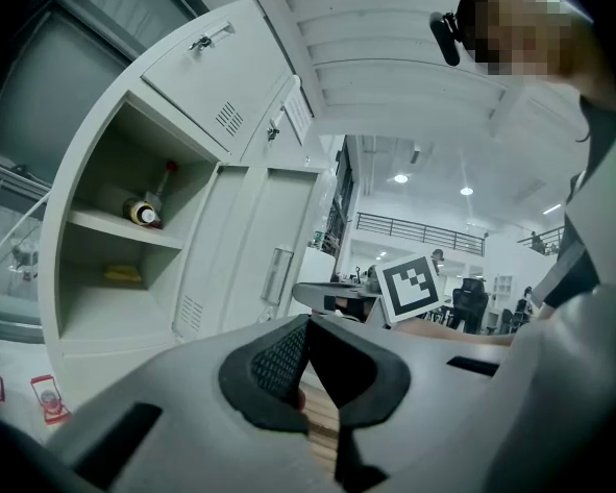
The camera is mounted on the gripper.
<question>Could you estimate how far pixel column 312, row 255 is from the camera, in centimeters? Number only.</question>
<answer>94.8</answer>
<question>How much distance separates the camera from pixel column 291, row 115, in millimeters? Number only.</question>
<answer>461</answer>
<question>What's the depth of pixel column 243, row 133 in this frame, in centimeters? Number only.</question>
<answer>33.5</answer>
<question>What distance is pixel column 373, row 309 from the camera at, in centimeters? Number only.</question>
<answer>15.5</answer>
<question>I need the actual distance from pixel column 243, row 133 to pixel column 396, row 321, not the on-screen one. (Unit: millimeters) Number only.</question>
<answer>491</answer>
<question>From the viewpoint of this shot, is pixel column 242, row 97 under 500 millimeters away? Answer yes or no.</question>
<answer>Yes.</answer>
